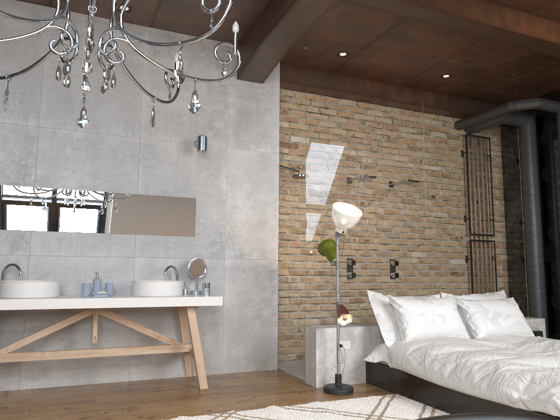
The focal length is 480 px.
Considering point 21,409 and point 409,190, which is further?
point 409,190

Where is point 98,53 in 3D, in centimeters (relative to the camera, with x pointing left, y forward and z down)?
(88, 235, -76)

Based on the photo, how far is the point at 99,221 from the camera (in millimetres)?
4381

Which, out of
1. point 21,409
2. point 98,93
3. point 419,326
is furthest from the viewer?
point 98,93

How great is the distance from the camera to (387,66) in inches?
201

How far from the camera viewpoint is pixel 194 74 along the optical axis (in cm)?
491

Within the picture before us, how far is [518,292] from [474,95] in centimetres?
229

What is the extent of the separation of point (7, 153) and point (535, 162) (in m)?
6.09

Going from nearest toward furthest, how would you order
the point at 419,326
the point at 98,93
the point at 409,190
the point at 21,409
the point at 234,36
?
the point at 234,36 → the point at 21,409 → the point at 419,326 → the point at 98,93 → the point at 409,190

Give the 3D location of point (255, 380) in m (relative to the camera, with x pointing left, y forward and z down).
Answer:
(0.23, 4.41, 1.55)

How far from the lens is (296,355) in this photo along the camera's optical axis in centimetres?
545

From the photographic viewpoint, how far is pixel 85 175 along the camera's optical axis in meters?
4.38

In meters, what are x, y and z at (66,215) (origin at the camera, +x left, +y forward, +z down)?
(1.88, 4.28, 0.05)

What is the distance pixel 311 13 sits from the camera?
13.0 feet

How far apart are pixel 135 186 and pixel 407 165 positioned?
2.74 meters

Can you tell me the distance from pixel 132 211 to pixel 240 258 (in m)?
1.15

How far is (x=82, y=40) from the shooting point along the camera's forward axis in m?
4.51

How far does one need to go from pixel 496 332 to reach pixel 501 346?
0.45 metres

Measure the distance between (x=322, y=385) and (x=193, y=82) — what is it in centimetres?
314

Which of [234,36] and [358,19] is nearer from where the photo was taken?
[234,36]

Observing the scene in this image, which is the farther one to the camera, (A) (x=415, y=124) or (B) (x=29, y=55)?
(A) (x=415, y=124)

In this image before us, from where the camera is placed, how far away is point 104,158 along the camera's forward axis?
14.7 ft

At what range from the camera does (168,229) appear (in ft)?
15.1
